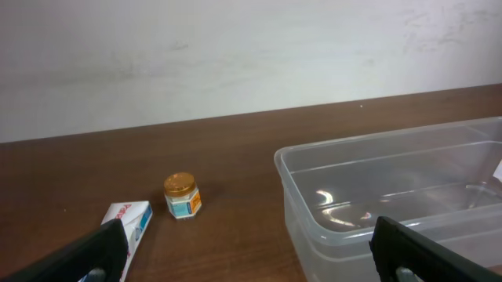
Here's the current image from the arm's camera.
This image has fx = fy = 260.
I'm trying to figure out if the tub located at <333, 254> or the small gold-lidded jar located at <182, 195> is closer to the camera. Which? the tub
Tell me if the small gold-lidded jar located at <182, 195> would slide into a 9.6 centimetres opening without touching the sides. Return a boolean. true
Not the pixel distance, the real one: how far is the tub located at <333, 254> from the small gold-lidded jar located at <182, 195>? 192 millimetres
